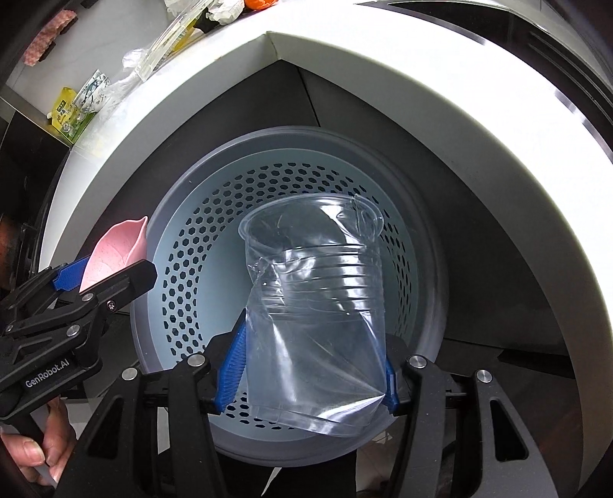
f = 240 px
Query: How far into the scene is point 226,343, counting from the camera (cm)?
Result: That's 8.8cm.
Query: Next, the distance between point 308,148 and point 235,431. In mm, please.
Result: I'd say 233mm.
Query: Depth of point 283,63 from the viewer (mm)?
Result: It's 173mm away.
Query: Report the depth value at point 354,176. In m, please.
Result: The camera is 0.173m from point 354,176.
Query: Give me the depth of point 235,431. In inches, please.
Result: The depth is 5.5in.
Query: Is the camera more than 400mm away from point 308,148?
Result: nope
